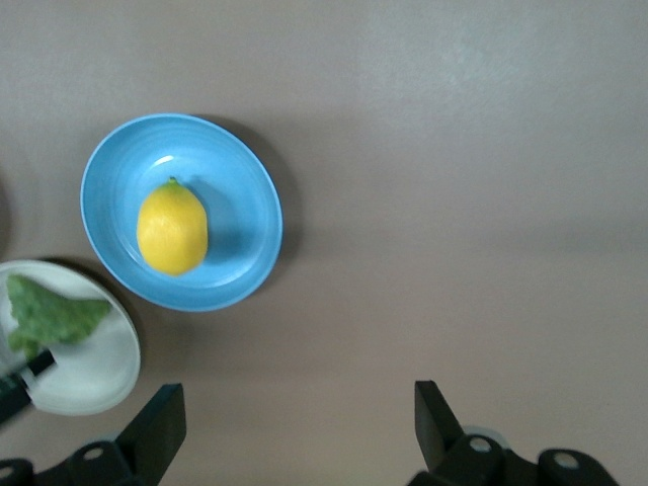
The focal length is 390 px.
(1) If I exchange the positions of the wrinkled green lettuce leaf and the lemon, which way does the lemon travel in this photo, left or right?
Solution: left
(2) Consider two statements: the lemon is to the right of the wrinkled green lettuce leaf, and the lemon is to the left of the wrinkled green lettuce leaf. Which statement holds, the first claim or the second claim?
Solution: the first claim
